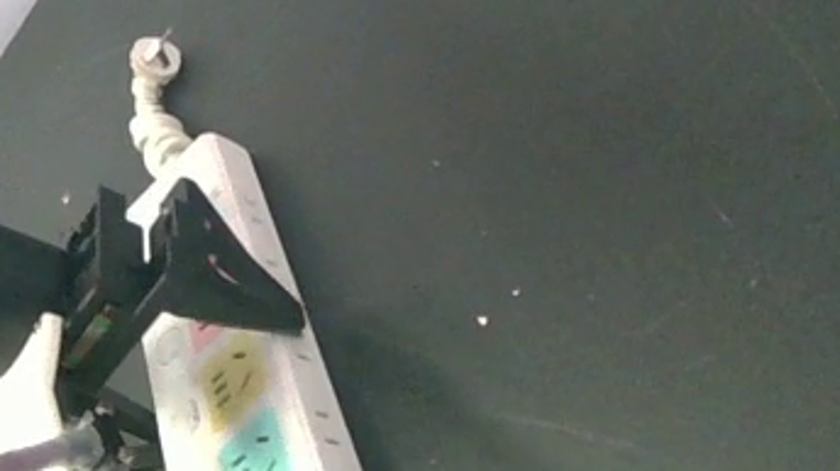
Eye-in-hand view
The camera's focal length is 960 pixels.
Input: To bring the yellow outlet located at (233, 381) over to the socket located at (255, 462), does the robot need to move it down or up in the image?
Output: down
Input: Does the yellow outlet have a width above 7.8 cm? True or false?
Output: false
